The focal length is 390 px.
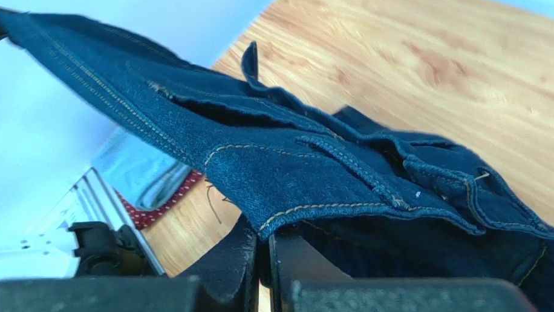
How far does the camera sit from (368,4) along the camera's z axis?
0.75 meters

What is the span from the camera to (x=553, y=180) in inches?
19.32

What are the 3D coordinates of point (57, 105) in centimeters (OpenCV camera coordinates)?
(-43.5, -9.9, 75.7)

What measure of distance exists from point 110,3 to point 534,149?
73.9 centimetres

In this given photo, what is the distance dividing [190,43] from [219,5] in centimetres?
10.5

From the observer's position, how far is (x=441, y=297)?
3.3cm

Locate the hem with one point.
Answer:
(313, 203)

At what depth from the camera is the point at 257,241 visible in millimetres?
98

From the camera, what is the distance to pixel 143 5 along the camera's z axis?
2.499 feet

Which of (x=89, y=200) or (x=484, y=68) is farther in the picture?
(x=89, y=200)

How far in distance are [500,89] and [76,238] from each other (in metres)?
0.66

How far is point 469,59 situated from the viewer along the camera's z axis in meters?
0.61

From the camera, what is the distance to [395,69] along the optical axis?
26.07 inches

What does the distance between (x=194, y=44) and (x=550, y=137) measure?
69.0 cm

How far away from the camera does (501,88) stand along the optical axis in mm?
571

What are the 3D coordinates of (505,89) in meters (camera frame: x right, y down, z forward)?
(0.331, -0.096, 0.567)

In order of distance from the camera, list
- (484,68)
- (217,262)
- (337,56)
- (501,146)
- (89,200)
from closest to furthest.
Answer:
(217,262), (501,146), (484,68), (337,56), (89,200)

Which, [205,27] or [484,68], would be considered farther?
[205,27]
